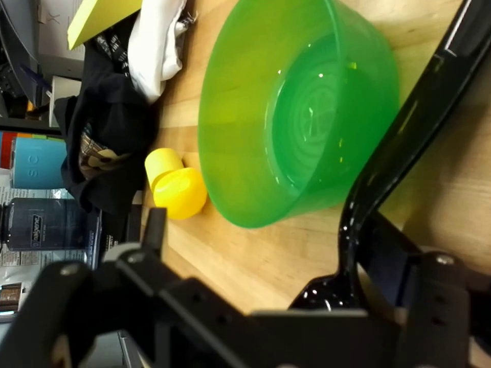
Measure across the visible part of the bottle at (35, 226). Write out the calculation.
True size: about 8.4 cm
Edges: (35, 198), (35, 250)
Size in pixels = 250 - 198 = 52 px
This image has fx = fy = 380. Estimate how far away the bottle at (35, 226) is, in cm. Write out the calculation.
Depth = focal length * true size / size in pixels = 380 * 8.4 / 52 = 61.4 cm
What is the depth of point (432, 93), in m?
0.131
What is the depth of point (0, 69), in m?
1.161
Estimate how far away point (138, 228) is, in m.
0.521
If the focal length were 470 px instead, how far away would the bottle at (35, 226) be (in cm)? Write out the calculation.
Depth = focal length * true size / size in pixels = 470 * 8.4 / 52 = 75.9 cm
